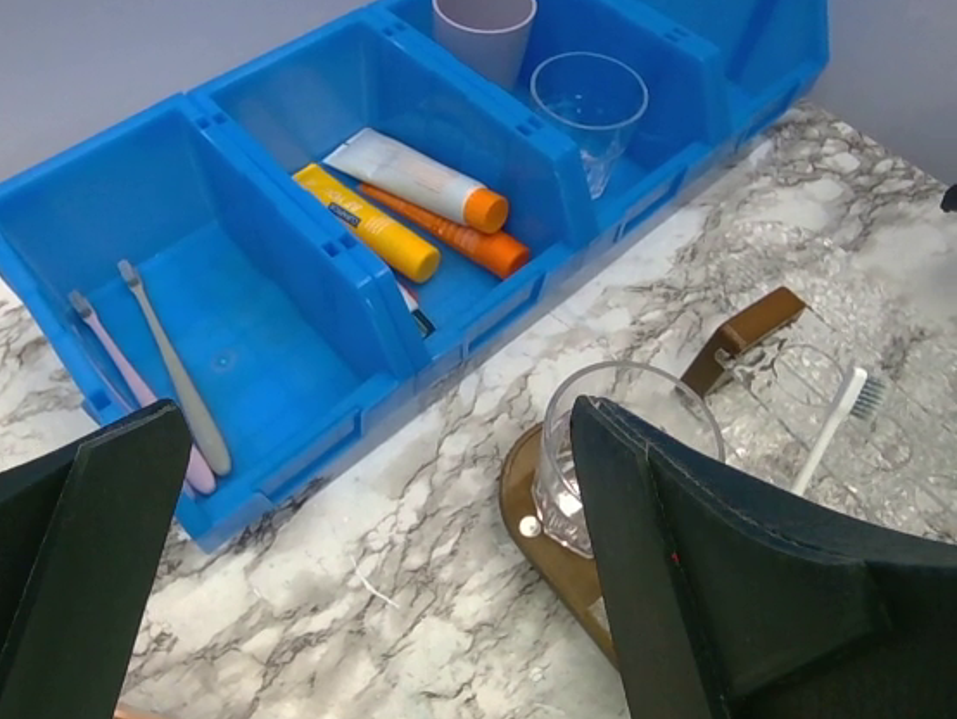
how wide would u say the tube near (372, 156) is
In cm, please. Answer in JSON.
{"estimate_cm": 3.4}
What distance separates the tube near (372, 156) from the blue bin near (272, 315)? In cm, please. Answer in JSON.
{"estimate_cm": 15.4}
